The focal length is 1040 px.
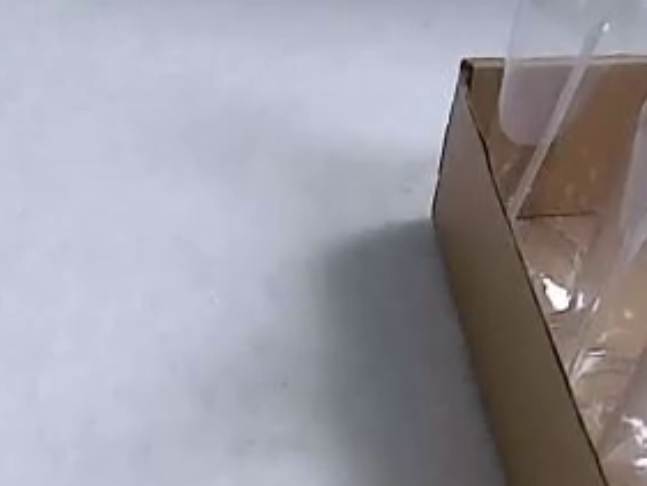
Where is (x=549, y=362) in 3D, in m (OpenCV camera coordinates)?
(0.045, 0.024, 0.206)

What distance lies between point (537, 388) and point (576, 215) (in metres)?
0.108

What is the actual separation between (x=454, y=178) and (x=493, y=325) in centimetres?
5.1

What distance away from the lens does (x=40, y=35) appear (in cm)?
35.2

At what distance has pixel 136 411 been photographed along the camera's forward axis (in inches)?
9.70

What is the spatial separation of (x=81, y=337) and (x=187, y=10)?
0.151 m

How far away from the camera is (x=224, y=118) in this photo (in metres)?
0.330

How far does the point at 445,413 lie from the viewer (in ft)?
0.832

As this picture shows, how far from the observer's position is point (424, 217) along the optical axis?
1.002 feet

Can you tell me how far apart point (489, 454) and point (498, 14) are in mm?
189

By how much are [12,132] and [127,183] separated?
0.137 feet

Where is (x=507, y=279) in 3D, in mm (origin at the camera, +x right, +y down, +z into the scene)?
(41, 8, 233)

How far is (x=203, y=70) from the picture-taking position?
34.7cm

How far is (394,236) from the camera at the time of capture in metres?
0.298

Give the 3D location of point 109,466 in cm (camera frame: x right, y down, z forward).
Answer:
(-4.9, 5.1, 23.5)

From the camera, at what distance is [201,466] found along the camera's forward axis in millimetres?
237

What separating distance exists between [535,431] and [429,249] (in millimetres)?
89

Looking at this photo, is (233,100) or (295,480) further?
(233,100)

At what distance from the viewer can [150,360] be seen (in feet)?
0.846
